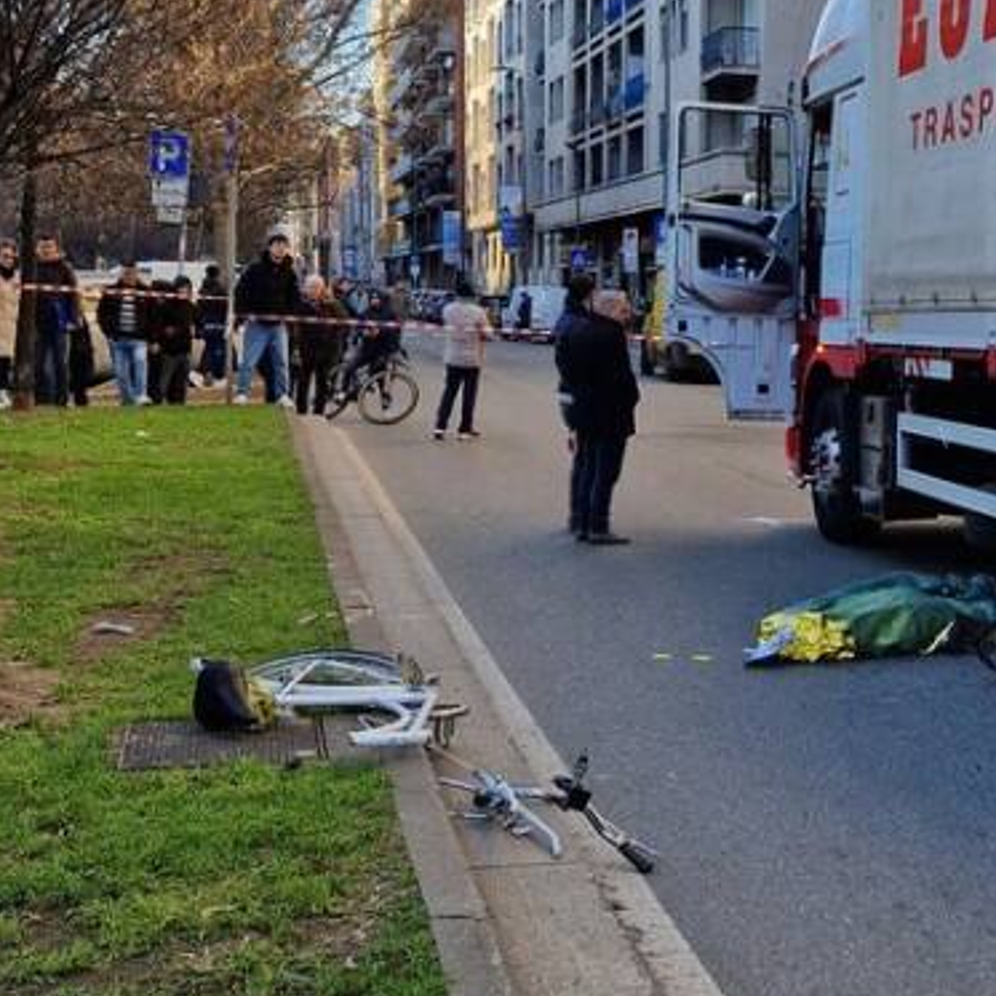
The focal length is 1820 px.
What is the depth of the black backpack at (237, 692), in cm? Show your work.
Edges: (191, 704), (273, 705)
Physical size ≈ 27.3 cm
Size in the image = √((273 − 191)² + (705 − 704)²) = 82 px
Depth = focal length × physical size ÷ size in the image = 1820 × 27.3 ÷ 82 = 605.9 cm
